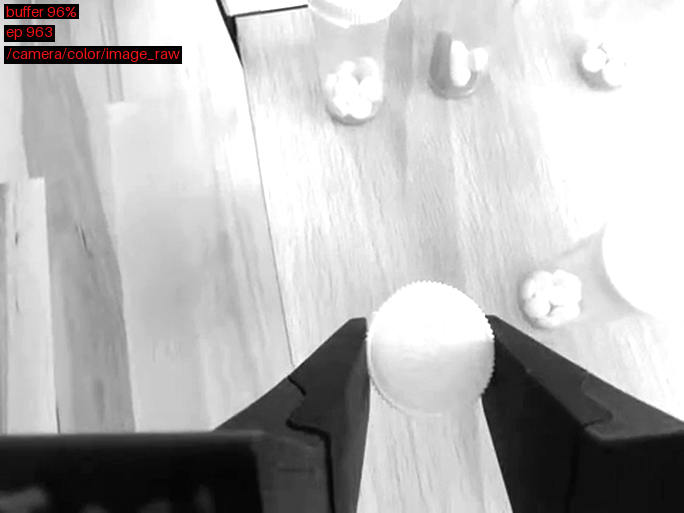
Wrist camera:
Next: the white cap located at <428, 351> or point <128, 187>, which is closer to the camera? white cap located at <428, 351>
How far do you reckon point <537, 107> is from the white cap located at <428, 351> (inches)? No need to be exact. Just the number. 5
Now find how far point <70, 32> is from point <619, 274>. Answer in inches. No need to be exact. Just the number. 16
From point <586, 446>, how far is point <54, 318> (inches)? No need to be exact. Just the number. 13
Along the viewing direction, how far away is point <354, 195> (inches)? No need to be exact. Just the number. 6
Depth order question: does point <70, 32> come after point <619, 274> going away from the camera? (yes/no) Yes
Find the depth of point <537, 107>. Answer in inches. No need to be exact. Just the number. 7
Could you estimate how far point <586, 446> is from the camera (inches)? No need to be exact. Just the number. 2
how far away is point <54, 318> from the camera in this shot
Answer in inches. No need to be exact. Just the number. 12
